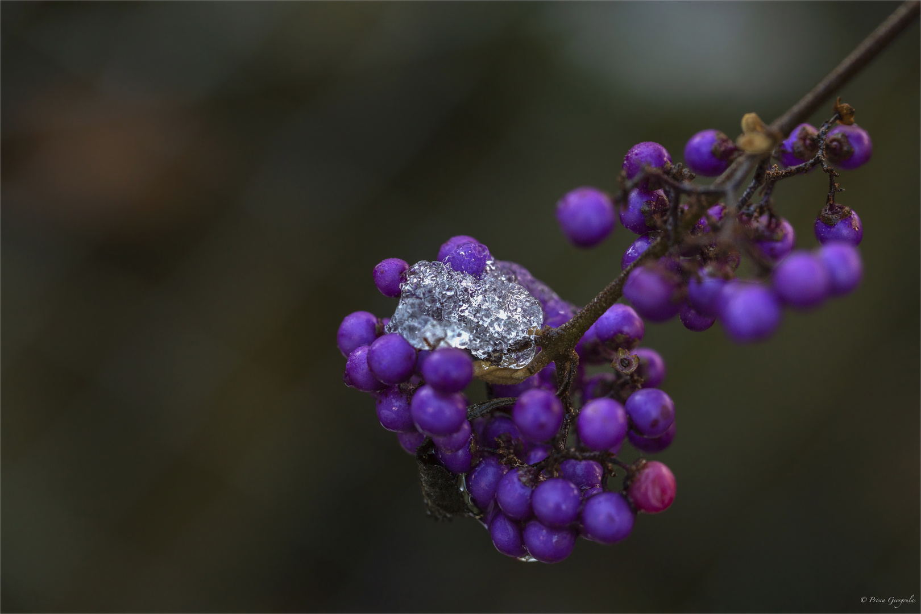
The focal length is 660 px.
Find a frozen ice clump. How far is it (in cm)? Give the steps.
Location: (469, 312)
Endpoints: (401, 297), (539, 328)
Size in the image = sqrt((539 - 401)^2 + (328 - 297)^2) = 141 px
Real size: about 1.1 cm
Depth = focal length * real size / size in the image = 660 * 1.1 / 141 = 5.1 cm
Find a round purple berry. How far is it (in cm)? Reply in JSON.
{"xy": [586, 216], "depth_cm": 4.1}
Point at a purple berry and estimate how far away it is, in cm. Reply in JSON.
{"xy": [749, 311], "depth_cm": 3.7}
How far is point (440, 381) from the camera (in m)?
0.046
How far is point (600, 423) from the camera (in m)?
0.047
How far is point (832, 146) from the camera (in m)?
0.049
